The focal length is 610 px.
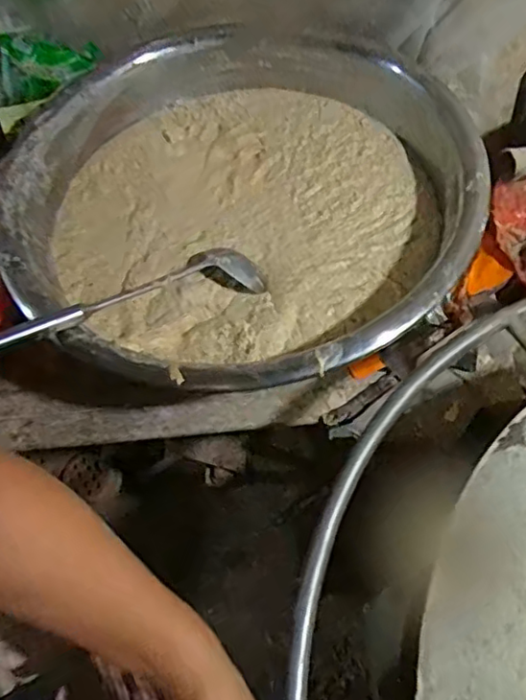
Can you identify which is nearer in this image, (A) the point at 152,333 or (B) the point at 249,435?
(A) the point at 152,333

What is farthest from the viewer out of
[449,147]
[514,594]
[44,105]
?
[44,105]

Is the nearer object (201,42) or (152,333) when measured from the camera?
(152,333)

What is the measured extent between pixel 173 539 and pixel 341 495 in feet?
3.028

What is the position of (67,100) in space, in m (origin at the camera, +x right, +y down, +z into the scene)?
(-0.279, -0.363, 0.894)

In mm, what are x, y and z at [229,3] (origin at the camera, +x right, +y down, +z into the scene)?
(-49, -519, 888)

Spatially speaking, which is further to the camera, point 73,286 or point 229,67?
point 229,67

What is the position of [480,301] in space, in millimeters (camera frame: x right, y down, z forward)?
(300, -68, 816)

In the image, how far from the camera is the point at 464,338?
0.605 meters

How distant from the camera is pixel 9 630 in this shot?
55.5cm

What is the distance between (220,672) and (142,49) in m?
0.820

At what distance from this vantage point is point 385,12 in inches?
33.40

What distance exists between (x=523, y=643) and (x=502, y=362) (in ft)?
1.298

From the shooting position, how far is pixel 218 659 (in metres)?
0.433

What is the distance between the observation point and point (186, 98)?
96.2 cm

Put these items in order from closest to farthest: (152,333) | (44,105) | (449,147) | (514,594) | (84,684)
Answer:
1. (514,594)
2. (84,684)
3. (152,333)
4. (449,147)
5. (44,105)

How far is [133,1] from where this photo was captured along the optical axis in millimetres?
904

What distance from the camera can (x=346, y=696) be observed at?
1.204 metres

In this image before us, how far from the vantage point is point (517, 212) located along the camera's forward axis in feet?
2.706

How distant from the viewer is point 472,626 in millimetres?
462

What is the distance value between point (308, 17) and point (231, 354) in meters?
0.538

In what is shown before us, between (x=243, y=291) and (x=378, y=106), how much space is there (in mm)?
407

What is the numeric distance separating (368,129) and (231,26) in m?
0.263
